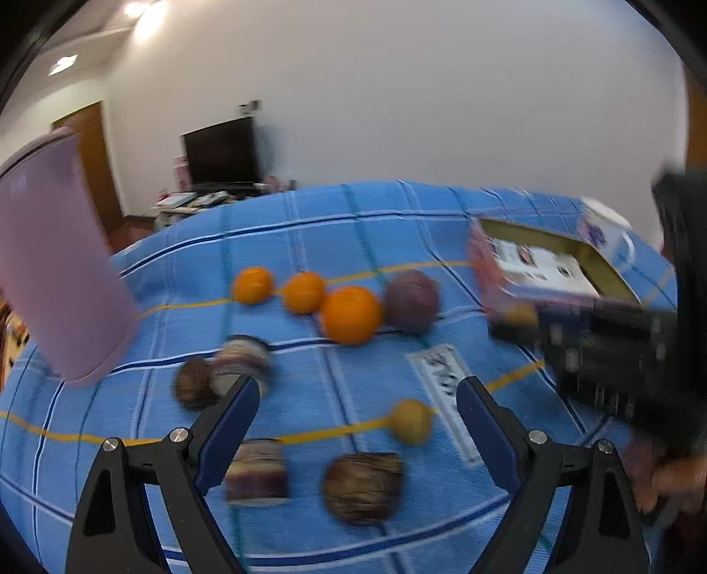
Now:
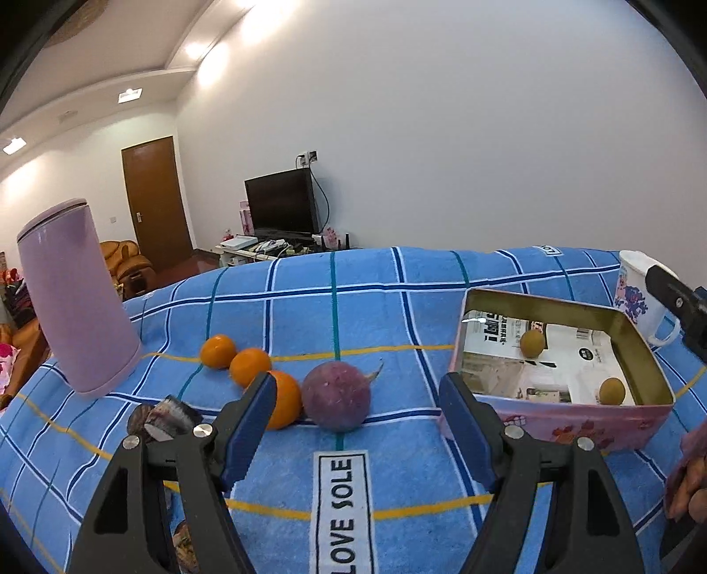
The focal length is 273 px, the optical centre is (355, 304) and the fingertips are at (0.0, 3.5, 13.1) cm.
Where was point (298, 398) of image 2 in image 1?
[378, 309]
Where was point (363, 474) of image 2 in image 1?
[456, 362]
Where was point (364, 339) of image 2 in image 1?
[395, 259]
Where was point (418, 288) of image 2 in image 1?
[428, 216]
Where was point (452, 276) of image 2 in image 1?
[453, 207]
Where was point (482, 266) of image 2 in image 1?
[476, 201]
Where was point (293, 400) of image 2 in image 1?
[374, 312]
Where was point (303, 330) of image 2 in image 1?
[337, 254]
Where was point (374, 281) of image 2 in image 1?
[391, 209]
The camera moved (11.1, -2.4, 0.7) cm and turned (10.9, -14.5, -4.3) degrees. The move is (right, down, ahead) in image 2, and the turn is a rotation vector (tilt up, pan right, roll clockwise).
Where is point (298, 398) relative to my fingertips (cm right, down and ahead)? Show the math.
In image 1: (378, 309)
Lens distortion: small
Corrected for the turn = (378, 309) rotated by (-10.9, 14.5, 4.3) degrees = (450, 368)
Shift in x = 450 - 298 = 152 px
Pixels from centre = 450 - 355 = 95 px
Depth = (focal length * move right - pixels from centre * move ahead) / shift = (273 * 11.1 - 95 * 0.7) / 152 = (3030.3 - 66.5) / 152 = 2963.8 / 152 = 19.5 cm
Right of the camera: about -4.4 cm
Down from the camera: about 7.2 cm
From the fingertips = (right, down, depth) - fingertips = (-4.4, 7.2, 19.5) - (0.0, 3.5, 13.1) = (-4.4, 3.7, 6.4) cm
Between the fingers? no
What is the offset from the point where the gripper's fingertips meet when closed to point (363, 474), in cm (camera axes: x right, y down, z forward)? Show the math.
In image 1: (456, 362)
Lens distortion: large, but it mostly cancels out here
Corrected for the turn = (456, 362) rotated by (-10.9, 14.5, 4.3) degrees = (548, 445)
Shift in x = 548 - 363 = 185 px
Pixels from centre = 548 - 355 = 193 px
Depth = (focal length * move right - pixels from centre * move ahead) / shift = (273 * 11.1 - 193 * 0.7) / 185 = (3030.3 - 135.1) / 185 = 2895.2 / 185 = 15.6 cm
Right of the camera: about 0.5 cm
Down from the camera: about 11.3 cm
From the fingertips = (right, down, depth) - fingertips = (0.5, 11.3, 15.6) - (0.0, 3.5, 13.1) = (0.5, 7.8, 2.5) cm
Between the fingers? no
